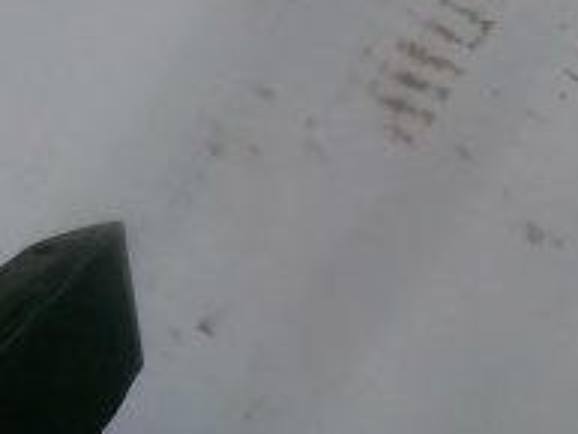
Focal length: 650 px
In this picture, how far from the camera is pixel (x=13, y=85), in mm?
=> 300
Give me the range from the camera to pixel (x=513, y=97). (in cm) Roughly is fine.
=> 25
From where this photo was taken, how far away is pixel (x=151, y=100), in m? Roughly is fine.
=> 0.29
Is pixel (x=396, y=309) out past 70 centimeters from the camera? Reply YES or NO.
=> NO.
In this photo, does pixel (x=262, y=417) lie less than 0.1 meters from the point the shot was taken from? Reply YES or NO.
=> NO.
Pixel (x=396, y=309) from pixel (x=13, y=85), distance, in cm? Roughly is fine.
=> 19
